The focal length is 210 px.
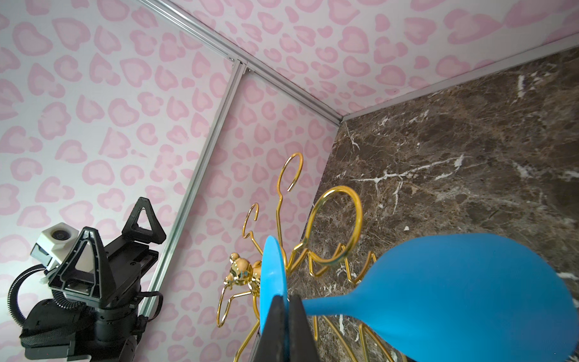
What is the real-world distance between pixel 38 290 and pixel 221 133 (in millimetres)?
620

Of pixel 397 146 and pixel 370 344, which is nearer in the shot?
pixel 370 344

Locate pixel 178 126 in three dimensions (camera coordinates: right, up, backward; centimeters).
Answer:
(-33.9, 15.6, -64.6)

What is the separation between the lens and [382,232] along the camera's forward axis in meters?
0.467

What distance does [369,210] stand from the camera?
20.51 inches

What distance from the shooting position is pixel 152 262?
35.0 cm

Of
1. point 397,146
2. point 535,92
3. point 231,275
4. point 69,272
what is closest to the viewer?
point 231,275

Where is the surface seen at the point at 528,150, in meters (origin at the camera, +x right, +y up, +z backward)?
(0.334, 0.040, -0.308)

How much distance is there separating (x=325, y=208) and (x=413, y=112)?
337 mm

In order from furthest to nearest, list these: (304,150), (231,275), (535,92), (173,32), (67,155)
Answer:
(304,150) → (173,32) → (67,155) → (535,92) → (231,275)

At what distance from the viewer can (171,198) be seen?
65.1cm

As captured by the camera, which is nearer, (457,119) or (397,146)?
(457,119)

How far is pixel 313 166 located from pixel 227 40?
0.480 m

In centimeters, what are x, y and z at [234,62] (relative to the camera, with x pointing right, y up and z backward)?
(-17.2, 34.5, -67.2)

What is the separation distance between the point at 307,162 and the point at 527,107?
570 millimetres

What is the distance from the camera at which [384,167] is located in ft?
1.728

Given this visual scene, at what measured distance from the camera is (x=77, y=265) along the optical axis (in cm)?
25.3

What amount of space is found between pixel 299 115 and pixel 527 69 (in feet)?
1.848

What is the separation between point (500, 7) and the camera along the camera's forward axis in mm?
332

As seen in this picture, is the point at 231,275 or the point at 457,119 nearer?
the point at 231,275

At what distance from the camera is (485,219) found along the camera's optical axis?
32.1 cm

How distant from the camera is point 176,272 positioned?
26.32 inches

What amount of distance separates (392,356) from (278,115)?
67.6cm
